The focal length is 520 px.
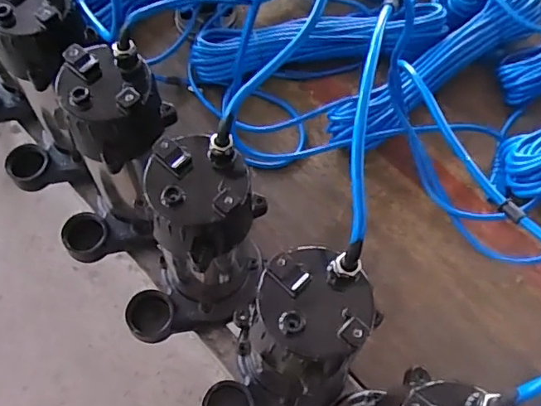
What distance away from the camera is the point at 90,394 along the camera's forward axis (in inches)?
49.55

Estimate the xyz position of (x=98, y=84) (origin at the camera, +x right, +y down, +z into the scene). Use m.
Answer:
(-0.159, -0.109, 0.471)

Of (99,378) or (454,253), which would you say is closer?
(454,253)

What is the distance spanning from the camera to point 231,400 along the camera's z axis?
0.525m

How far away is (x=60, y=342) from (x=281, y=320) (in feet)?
3.677

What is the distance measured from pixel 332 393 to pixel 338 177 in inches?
10.94

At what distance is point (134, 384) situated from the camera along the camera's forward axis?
1.323 meters

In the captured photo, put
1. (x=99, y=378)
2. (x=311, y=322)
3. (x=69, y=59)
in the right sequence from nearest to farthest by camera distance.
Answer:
(x=311, y=322) → (x=69, y=59) → (x=99, y=378)

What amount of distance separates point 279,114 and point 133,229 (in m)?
0.274

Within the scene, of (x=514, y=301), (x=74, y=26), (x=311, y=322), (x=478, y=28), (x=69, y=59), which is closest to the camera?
(x=311, y=322)

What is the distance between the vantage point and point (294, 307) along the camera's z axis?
366 millimetres

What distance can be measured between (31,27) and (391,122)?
43.0cm

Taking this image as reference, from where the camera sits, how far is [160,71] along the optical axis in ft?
2.517

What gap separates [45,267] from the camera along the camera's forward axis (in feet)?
4.625

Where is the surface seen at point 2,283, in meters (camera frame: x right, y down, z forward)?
(-0.742, 0.222, 1.352)

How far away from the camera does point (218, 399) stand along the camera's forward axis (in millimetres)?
524

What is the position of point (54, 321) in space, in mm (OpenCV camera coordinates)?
(-582, 317, 1324)

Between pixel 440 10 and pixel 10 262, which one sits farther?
pixel 10 262

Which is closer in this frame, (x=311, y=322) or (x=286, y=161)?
(x=311, y=322)

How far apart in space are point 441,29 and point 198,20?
1.112 feet

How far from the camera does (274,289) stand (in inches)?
14.65

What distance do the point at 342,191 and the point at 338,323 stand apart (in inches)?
13.11

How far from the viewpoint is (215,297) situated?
573 millimetres
